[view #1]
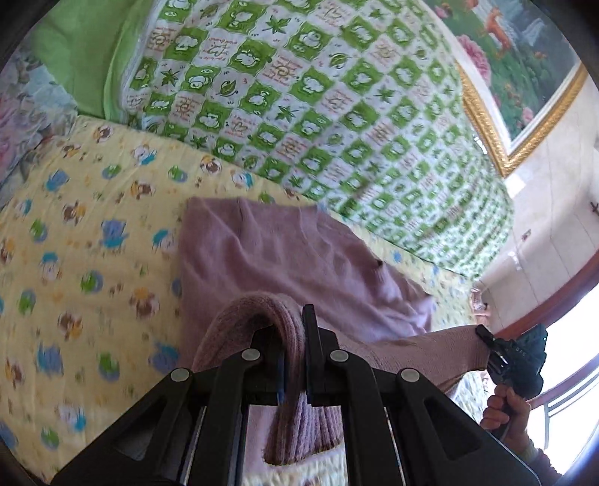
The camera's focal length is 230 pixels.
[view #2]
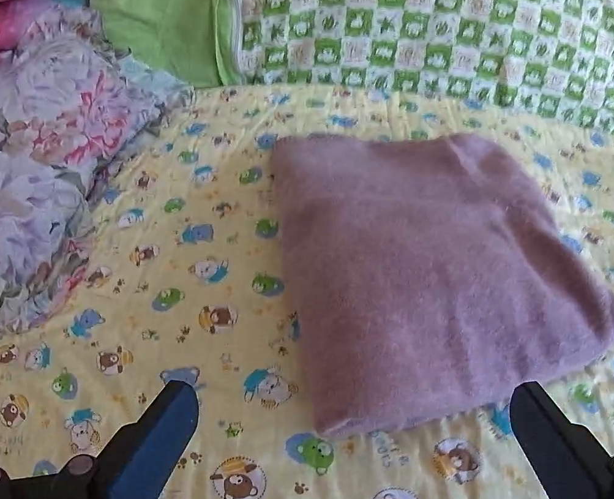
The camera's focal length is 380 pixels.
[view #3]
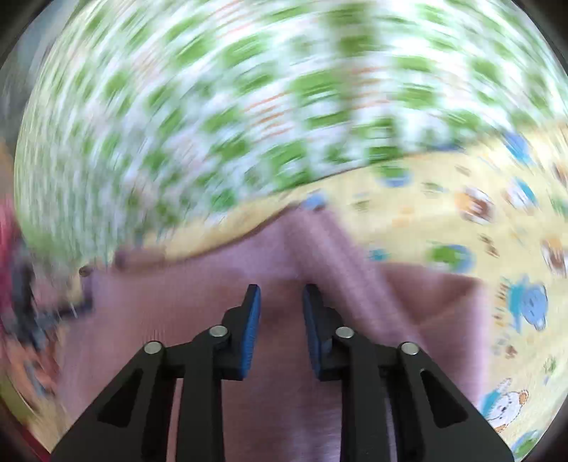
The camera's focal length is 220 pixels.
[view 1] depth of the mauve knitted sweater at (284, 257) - 29 centimeters
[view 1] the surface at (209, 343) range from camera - 10 centimeters
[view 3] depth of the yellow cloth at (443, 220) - 11 centimeters
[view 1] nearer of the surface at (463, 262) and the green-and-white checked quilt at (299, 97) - the green-and-white checked quilt at (299, 97)
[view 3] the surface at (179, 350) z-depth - 7 centimeters
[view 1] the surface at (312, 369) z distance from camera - 7 centimeters
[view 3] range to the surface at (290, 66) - 12 centimeters
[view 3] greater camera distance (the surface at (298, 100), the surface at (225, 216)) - the surface at (225, 216)
